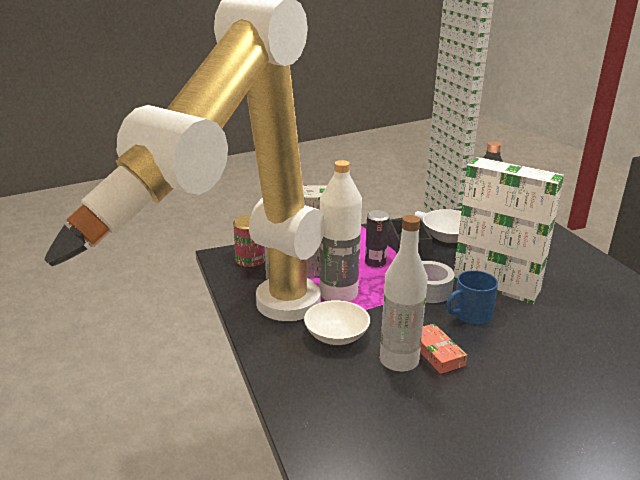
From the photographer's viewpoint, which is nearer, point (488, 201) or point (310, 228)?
point (310, 228)

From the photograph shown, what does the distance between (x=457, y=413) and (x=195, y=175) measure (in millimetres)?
603

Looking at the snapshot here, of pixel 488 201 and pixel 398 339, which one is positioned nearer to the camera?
pixel 398 339

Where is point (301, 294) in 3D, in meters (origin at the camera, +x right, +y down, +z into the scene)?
(-0.039, 0.116, 1.324)

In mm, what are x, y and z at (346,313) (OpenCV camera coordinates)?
(56, 154, 1306)

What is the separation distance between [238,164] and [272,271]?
342.5 centimetres

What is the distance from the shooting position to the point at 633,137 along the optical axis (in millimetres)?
4574

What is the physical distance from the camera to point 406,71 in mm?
5347

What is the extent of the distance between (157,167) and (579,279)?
41.80 inches

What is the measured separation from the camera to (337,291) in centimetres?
136.2

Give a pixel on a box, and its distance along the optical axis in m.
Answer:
(508, 225), 1.336 m

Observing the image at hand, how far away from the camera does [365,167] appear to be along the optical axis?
459.9cm

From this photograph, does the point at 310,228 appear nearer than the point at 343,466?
No

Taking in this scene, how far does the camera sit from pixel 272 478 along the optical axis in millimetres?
2070

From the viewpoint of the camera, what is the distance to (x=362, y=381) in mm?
1147

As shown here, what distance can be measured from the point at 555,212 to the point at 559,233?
40.7cm

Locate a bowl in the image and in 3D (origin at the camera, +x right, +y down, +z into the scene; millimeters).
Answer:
(443, 224), at (337, -42, 1697)

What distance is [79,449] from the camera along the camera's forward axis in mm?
2173

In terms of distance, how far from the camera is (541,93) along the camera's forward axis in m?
5.192
